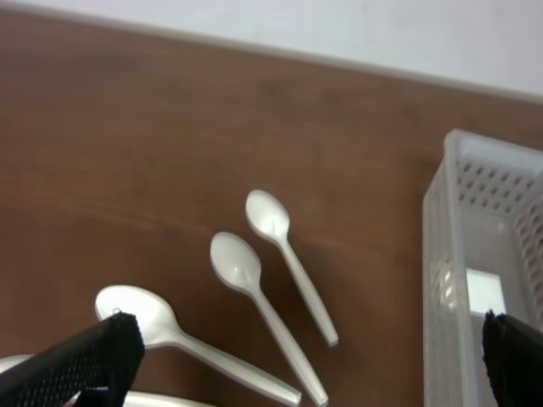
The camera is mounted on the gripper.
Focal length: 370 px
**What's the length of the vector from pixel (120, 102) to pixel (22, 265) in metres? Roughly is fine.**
Approximately 0.22 m.

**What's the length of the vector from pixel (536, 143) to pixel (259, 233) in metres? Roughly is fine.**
Approximately 0.43 m.

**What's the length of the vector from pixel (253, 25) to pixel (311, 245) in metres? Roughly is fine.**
Approximately 0.36 m.

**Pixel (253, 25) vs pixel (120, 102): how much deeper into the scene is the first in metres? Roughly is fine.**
Approximately 0.08 m.

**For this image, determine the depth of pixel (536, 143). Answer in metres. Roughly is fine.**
Approximately 0.48 m.

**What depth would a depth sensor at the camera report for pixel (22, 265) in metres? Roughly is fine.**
Approximately 0.32 m.

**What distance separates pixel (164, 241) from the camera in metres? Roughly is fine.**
Approximately 0.34 m.

